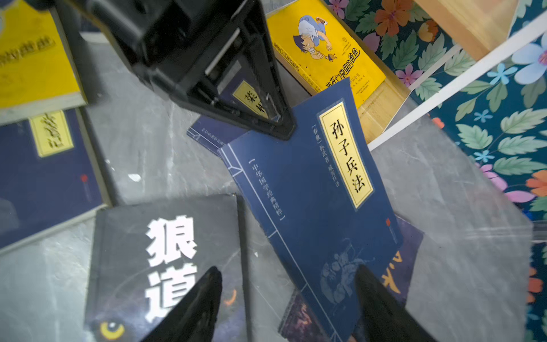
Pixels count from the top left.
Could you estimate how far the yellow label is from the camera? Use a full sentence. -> Seen from the camera, the yellow label lies at a depth of 182 millimeters.
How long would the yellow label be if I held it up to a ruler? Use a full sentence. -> The estimated length of the yellow label is 91 millimeters.
